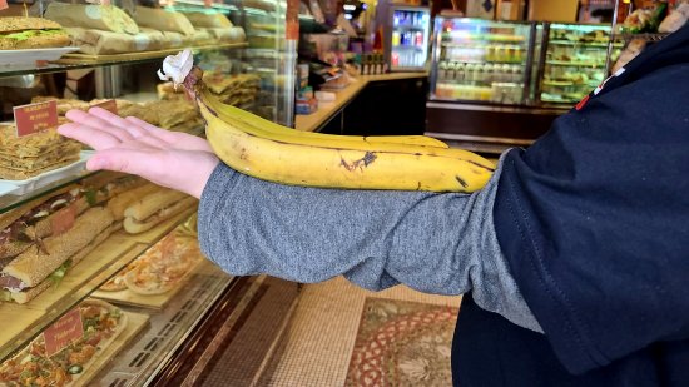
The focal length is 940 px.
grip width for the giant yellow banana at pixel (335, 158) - 0.04 meters
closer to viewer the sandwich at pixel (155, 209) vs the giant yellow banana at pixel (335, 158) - The giant yellow banana
